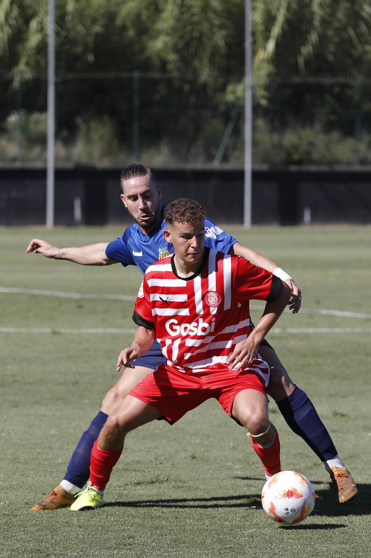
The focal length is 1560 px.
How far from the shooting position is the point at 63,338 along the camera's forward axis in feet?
64.3

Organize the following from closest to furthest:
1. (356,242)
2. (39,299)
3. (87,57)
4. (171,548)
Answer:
1. (171,548)
2. (39,299)
3. (356,242)
4. (87,57)

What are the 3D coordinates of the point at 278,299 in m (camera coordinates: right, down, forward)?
(0.52, 0.12, 8.71)

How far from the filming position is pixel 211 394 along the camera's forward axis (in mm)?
8586

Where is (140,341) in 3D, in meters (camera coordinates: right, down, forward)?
(-0.25, 0.35, 8.81)

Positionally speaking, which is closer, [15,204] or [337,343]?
[337,343]

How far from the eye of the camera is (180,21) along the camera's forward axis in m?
66.9

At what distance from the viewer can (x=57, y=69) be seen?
6291 centimetres

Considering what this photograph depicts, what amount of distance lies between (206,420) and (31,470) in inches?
123

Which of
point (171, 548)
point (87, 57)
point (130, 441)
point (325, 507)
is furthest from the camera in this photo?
point (87, 57)

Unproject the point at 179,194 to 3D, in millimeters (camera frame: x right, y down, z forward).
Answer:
(-213, -3088, 56875)

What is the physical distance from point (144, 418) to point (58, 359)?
8.88 metres

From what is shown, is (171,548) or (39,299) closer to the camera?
(171,548)

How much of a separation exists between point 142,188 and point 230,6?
5771 centimetres

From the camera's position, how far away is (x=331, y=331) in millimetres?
20687

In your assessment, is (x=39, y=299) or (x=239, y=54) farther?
(x=239, y=54)

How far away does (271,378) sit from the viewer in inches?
370

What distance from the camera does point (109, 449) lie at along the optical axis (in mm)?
8773

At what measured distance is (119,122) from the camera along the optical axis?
6297 cm

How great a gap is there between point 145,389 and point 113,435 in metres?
0.31

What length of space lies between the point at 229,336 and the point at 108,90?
5489cm

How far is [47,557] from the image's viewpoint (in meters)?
7.25

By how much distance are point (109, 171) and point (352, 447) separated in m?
44.4
